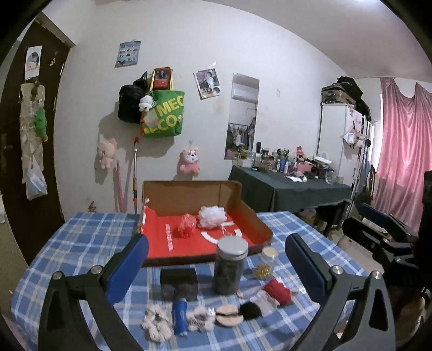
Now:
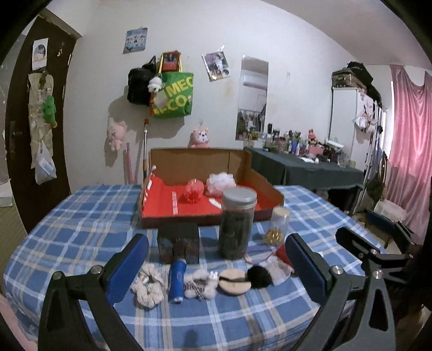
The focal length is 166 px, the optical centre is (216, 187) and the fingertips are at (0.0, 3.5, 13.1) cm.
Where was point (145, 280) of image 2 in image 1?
[152, 318]
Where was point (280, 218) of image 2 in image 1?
[269, 257]
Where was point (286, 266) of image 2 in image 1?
[273, 300]
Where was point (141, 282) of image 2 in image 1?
[149, 321]
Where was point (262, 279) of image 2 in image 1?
[253, 313]
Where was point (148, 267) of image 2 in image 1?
[154, 308]
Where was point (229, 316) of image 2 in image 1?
[227, 344]
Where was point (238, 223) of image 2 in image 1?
[231, 270]
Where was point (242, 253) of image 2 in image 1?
[235, 290]
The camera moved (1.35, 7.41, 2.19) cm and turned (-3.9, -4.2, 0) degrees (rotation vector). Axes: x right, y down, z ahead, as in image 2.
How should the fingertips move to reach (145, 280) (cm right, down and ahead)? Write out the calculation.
In image 1: (152, 318)
Lens distortion: too large to triangulate
Estimated depth ≈ 21.3 cm
Right of the camera ≈ -11.2 cm
Down from the camera ≈ 14.6 cm
Offset = (right, down, depth) − fingertips = (-11.2, 14.6, 21.3) − (0.0, 3.5, 13.1) = (-11.2, 11.1, 8.2) cm
Is that point where the fingertips would close? no
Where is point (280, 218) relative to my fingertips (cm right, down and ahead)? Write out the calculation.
In image 1: (269, 257)
Lens distortion: too large to triangulate
Estimated depth ≈ 30.9 cm
Right of the camera ≈ 12.8 cm
Down from the camera ≈ 6.2 cm
Offset = (right, down, depth) − fingertips = (12.8, 6.2, 30.9) − (0.0, 3.5, 13.1) = (12.8, 2.7, 17.8) cm
Is that point where the fingertips would close? no
